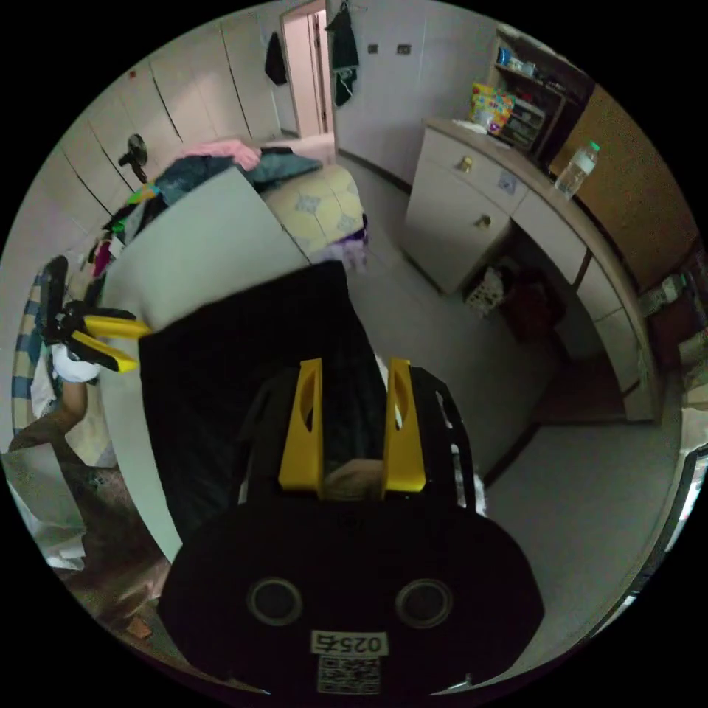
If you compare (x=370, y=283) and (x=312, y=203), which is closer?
(x=312, y=203)

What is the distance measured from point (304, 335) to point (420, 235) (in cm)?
113.1

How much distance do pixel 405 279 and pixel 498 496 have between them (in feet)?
4.88

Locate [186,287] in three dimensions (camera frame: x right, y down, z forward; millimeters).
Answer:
(-295, -126, 277)

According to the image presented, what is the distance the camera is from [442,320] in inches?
48.37

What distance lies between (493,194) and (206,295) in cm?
96.0

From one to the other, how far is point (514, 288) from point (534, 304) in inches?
6.41

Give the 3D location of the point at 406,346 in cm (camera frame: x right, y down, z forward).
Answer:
(28.6, -8.2, 118.1)

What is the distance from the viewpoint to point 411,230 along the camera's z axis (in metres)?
1.07

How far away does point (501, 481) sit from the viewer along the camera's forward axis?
940 millimetres

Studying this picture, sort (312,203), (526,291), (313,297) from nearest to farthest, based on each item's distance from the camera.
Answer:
(313,297) → (312,203) → (526,291)

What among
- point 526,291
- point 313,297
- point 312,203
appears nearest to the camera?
point 313,297

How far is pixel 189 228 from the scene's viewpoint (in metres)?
0.32

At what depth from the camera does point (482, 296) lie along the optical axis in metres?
1.12

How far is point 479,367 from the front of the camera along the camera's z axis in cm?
115.7

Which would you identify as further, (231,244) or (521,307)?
(521,307)

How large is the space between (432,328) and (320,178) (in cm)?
99.0

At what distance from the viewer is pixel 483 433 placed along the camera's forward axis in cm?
106.1

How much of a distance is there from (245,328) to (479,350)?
130.9 cm

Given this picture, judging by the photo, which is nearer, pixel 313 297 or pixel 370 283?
pixel 313 297

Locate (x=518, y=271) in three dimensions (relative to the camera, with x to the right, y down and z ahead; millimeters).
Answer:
(1018, -569, 1014)

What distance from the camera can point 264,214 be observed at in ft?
1.01

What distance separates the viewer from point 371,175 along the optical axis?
161.5 centimetres
